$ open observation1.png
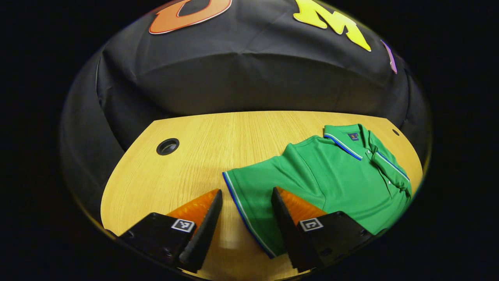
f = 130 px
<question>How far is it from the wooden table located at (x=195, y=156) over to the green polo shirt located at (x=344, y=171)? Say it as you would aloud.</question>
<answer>two hundred thirty-four millimetres</answer>
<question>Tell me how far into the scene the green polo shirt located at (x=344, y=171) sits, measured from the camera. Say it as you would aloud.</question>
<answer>one hundred forty-six millimetres</answer>
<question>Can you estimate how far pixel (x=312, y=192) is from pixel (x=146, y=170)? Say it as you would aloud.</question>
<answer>two hundred fifty-four millimetres</answer>
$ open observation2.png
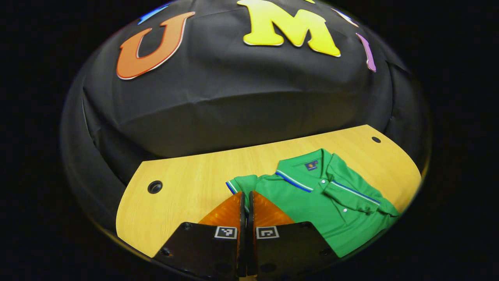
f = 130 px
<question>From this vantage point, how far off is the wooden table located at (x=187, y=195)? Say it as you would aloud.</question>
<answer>two hundred twenty-three millimetres</answer>
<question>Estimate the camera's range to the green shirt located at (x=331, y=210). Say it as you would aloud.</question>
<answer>one hundred fifty-two millimetres</answer>
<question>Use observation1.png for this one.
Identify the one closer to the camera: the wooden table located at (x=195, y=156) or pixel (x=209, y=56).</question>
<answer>the wooden table located at (x=195, y=156)</answer>
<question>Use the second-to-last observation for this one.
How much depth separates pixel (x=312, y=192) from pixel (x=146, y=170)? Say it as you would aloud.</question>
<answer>twenty-one millimetres</answer>
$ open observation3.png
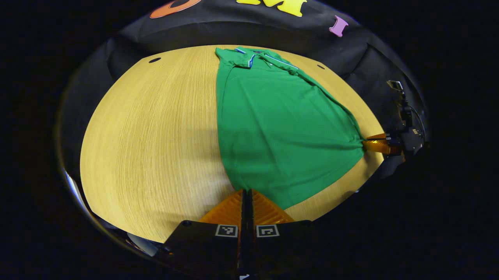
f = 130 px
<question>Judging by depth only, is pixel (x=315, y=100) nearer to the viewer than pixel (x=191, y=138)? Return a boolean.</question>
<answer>false</answer>
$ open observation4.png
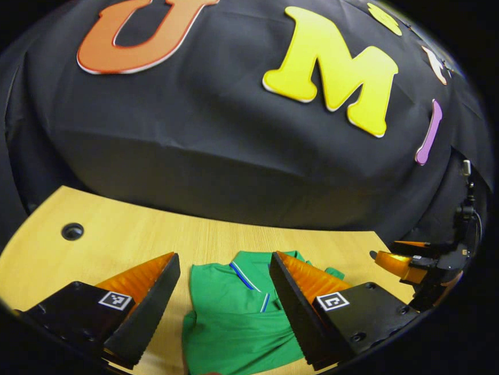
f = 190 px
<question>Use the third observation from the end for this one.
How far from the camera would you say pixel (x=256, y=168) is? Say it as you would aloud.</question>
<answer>two hundred eighty-nine millimetres</answer>
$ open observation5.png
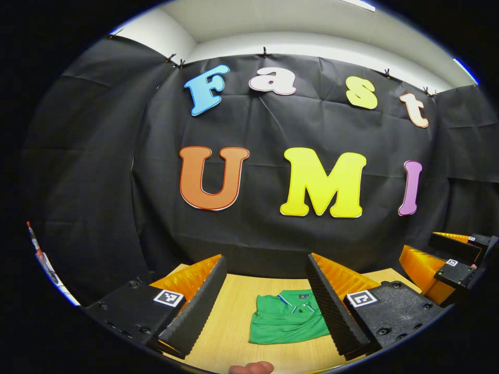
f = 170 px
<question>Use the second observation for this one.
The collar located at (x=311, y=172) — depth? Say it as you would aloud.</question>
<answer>two hundred fifty millimetres</answer>
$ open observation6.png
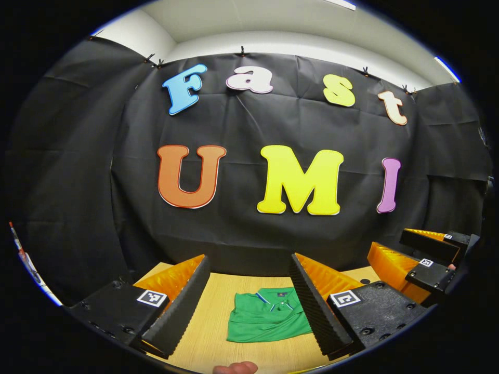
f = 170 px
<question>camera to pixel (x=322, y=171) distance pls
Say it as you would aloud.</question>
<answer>six hundred seventeen millimetres</answer>
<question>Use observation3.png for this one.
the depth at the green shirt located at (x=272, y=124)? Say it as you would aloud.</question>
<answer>one hundred eighty-eight millimetres</answer>
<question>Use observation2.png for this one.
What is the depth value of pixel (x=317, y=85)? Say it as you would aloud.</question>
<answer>three hundred one millimetres</answer>
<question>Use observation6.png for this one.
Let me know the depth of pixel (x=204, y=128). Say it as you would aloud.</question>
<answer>six hundred fifty-one millimetres</answer>
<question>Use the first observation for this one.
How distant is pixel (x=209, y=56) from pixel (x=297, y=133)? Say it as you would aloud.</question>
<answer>two hundred seventy-four millimetres</answer>
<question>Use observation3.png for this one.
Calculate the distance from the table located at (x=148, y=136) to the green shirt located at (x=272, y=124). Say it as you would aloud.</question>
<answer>one hundred ninety-six millimetres</answer>
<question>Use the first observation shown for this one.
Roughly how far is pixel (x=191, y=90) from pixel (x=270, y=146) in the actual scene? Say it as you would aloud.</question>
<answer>two hundred forty-seven millimetres</answer>
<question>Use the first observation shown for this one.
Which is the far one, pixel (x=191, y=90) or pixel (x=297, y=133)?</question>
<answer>pixel (x=191, y=90)</answer>
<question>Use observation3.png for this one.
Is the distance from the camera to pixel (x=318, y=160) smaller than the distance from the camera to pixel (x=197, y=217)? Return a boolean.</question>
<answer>false</answer>
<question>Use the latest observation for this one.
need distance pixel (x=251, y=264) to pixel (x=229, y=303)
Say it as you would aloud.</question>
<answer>two hundred twenty-eight millimetres</answer>
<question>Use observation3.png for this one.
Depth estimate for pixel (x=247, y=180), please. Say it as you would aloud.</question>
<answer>one hundred forty-two millimetres</answer>
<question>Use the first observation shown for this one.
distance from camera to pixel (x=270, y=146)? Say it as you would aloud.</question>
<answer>one hundred ninety-nine millimetres</answer>
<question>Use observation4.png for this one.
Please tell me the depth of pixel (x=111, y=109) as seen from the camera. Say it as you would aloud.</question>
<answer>two hundred forty millimetres</answer>
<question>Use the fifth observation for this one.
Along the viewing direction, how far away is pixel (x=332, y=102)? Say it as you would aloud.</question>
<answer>five hundred ninety-three millimetres</answer>
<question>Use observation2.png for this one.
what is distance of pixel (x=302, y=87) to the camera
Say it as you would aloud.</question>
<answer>three hundred millimetres</answer>
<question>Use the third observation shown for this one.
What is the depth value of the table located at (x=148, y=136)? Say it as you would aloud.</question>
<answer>one hundred forty-three millimetres</answer>
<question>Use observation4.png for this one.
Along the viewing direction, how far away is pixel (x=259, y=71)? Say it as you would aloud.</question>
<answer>two hundred sixty-five millimetres</answer>
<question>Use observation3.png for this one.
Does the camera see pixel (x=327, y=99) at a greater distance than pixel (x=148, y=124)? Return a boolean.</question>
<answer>true</answer>
